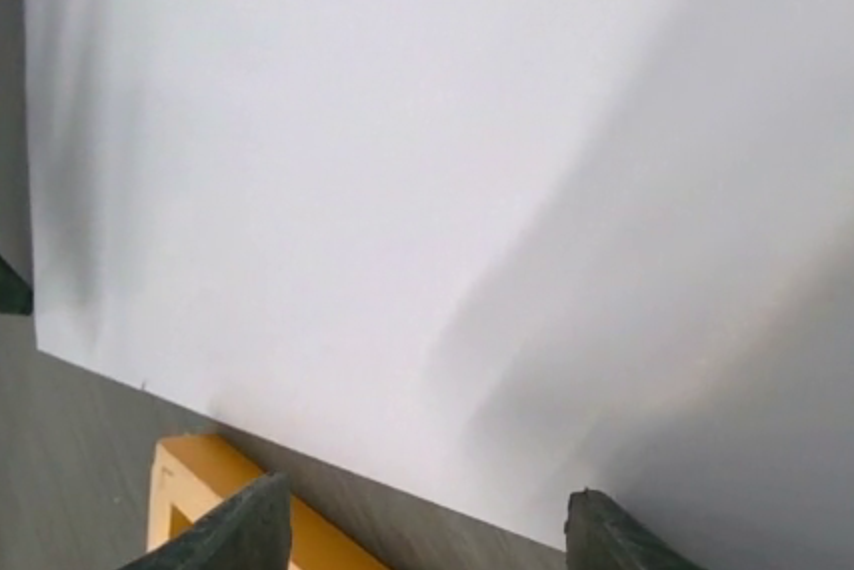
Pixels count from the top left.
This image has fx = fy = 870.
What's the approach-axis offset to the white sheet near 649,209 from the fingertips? The gripper's remaining advance to be level with the white sheet near 649,209 is 3.0 centimeters.
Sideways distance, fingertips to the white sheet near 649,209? In the left-right direction, the white sheet near 649,209 is displaced from the claw by 3.7 centimeters right.
